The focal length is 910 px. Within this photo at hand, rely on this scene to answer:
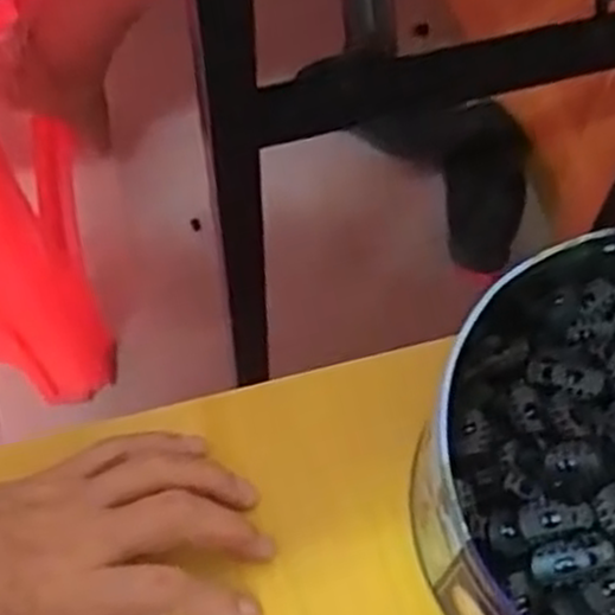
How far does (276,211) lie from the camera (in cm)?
123.6

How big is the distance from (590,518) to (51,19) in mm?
679

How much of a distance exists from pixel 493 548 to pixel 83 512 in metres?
0.165

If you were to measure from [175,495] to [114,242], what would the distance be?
0.784 metres

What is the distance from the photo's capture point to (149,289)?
1.127 meters

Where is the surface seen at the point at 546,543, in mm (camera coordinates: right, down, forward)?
(91, 89, 333)

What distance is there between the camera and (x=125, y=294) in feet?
3.696

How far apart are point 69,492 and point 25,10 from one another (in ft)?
1.907

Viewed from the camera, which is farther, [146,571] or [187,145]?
[187,145]

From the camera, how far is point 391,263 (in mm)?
1256

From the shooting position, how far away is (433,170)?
1.181 metres

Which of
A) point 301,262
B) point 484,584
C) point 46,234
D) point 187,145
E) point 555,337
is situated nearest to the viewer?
point 484,584

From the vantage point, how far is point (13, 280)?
2.861 feet

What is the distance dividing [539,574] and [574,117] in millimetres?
761

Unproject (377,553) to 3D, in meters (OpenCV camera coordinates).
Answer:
(0.032, 0.113, 0.404)

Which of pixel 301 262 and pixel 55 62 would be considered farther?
pixel 301 262

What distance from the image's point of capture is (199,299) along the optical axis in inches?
44.67

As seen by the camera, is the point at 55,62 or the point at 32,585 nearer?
the point at 32,585

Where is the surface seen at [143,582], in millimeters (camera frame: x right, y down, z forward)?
(-64, 107, 345)

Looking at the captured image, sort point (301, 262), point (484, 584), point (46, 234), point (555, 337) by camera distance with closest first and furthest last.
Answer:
point (484, 584)
point (555, 337)
point (46, 234)
point (301, 262)

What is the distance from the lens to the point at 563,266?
1.321 ft

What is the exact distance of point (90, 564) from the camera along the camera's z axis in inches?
13.53

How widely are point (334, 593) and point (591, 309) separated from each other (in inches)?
6.71
